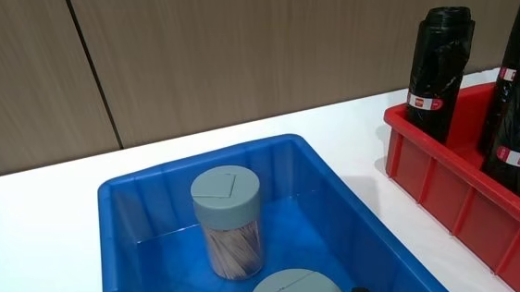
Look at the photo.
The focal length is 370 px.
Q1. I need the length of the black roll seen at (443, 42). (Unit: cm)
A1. 10.2 cm

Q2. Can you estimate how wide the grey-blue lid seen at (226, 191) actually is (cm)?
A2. 4.3 cm

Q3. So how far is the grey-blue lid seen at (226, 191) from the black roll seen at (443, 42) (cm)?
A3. 20.6 cm

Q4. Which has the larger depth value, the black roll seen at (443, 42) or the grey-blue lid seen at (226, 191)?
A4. The black roll

